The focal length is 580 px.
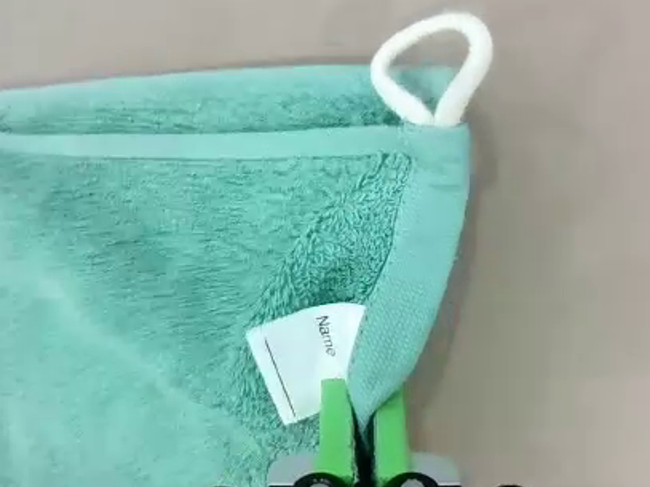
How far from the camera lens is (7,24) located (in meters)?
0.17

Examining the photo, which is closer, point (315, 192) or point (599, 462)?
point (315, 192)

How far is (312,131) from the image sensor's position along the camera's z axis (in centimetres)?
14.4

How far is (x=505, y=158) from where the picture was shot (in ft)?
0.51

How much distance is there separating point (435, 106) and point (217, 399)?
0.10 meters

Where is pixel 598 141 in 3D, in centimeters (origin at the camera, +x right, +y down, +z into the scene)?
(7.8, -3.0, 15.2)

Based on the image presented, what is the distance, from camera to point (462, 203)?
0.14 meters

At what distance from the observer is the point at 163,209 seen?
6.09 inches

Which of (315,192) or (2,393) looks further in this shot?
(2,393)

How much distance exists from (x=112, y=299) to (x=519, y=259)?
119 millimetres

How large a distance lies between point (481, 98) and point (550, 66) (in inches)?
0.88

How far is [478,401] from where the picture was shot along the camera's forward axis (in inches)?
6.74

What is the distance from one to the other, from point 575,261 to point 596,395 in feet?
0.15

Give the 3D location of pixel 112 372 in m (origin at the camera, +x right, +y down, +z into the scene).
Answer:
(-0.065, 0.039, 0.167)

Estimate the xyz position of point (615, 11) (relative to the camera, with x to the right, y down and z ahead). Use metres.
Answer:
(0.083, -0.068, 0.144)

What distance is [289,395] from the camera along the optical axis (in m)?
0.15

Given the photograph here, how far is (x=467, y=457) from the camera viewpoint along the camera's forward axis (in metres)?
0.17

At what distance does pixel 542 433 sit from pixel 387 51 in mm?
126

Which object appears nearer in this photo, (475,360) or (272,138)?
(272,138)

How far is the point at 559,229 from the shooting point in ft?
0.52

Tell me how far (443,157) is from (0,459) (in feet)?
0.64
